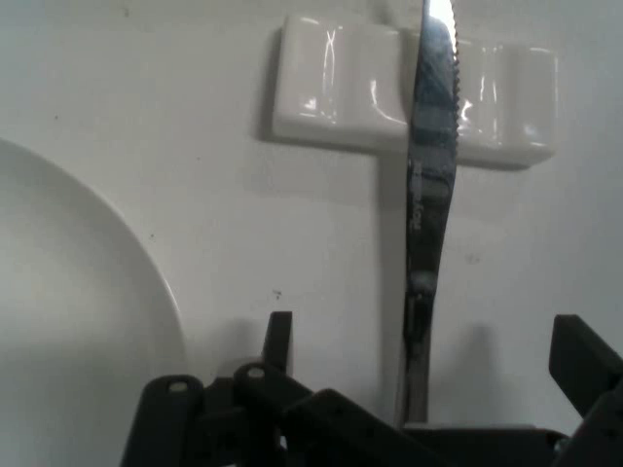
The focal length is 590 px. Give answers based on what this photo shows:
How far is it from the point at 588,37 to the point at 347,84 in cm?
10.6

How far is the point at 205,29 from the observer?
228 mm

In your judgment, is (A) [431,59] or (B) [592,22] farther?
(B) [592,22]

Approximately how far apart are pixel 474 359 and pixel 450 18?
0.426 ft

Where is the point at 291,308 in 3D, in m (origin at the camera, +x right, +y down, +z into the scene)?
(-0.008, 0.029, 0.223)

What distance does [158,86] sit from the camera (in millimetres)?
225

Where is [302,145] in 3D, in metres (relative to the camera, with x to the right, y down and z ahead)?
(-0.004, -0.034, 0.229)

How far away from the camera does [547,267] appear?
234 mm

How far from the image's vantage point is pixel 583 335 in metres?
0.152

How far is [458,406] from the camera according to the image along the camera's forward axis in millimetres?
227

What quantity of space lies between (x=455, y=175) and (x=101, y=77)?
0.138 meters

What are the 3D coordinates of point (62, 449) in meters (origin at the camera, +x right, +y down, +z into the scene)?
(-0.087, 0.076, 0.209)

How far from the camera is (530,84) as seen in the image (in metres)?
0.222

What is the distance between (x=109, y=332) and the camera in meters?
0.210

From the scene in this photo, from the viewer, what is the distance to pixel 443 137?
0.216 metres

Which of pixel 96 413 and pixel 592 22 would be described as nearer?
pixel 96 413

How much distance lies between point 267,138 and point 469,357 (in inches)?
4.55

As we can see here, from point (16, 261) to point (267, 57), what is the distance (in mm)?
119

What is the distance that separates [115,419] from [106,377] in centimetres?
1.5

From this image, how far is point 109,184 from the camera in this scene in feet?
0.724
